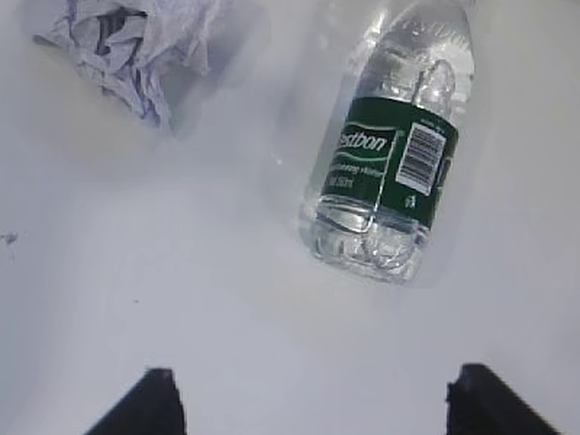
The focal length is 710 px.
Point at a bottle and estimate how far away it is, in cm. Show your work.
Pixel: (373, 210)
Opposite edges: (354, 97), (455, 126)
Size in the image = √((455 − 354)² + (126 − 97)²) = 105 px
Real size ≈ 5.4 cm
Distance = focal length × real size ÷ size in the image = 710 × 5.4 ÷ 105 = 36.5 cm
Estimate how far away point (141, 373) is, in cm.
35.7
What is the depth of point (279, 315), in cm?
38.3
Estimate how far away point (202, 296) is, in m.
0.369
